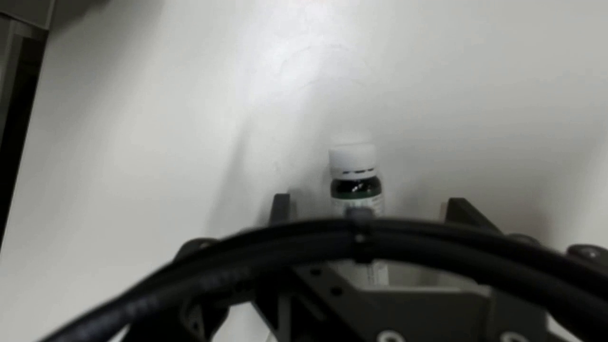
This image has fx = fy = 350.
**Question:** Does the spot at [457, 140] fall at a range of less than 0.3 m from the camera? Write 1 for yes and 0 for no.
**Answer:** 1

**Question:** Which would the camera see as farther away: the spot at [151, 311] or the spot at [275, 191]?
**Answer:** The spot at [275, 191]

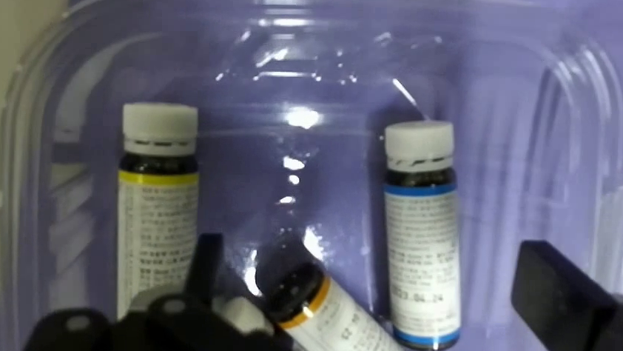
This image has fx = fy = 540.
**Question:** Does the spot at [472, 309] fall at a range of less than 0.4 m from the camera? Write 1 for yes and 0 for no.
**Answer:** 1

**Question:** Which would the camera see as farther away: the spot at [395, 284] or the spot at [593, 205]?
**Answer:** The spot at [593, 205]

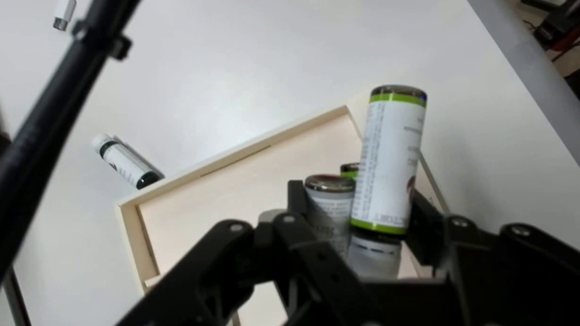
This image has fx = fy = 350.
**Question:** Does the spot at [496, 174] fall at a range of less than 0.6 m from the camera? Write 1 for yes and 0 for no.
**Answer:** 1

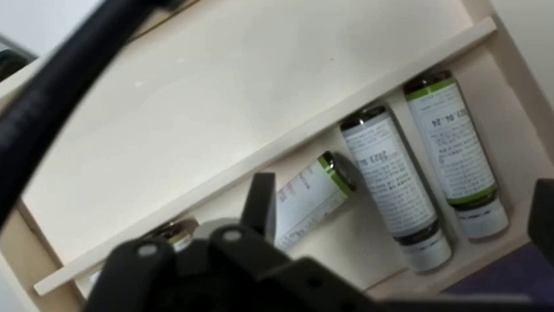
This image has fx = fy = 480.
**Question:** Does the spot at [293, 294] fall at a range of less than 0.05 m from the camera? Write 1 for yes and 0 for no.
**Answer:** 0

